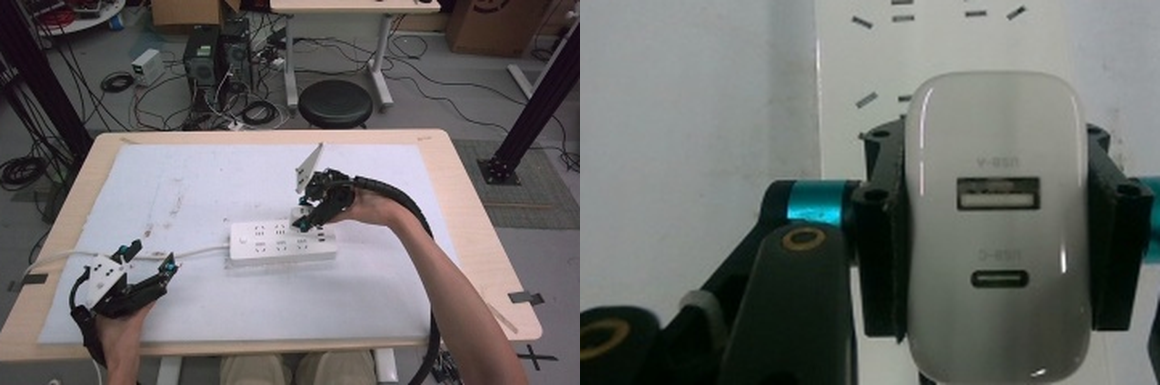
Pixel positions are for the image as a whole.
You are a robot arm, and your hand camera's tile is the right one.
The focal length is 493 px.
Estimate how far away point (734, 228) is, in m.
0.183
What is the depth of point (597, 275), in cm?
17.8
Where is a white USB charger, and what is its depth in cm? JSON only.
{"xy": [996, 239], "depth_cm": 9.4}
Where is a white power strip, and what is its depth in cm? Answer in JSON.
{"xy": [951, 18], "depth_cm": 17.0}
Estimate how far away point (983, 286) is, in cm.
9.3
